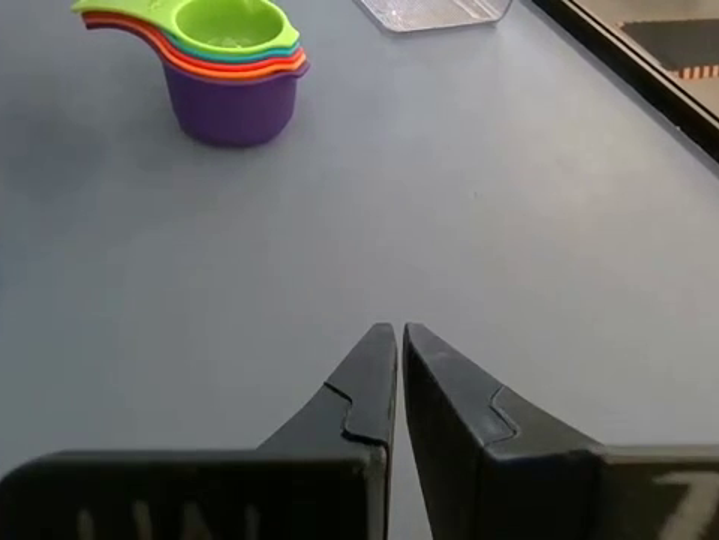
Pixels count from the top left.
1. Report the depth value at pixel column 196, row 66. (Unit: cm) Roughly is fine. Number only.
27
2. Does the camera see pixel column 345, row 395 at a greater distance than pixel column 101, row 440? Reply YES or NO.
NO
3. i need the depth for pixel column 30, row 242
(Unit: cm) Roughly is fine. Number only.
26
4. At what distance from the camera does pixel column 144, row 65 appear, in cm? Roughly is fine. Number only.
37
5. Compute the depth of pixel column 38, row 129 in camera coordinates. (Unit: cm) Roughly is fine. Number only.
31
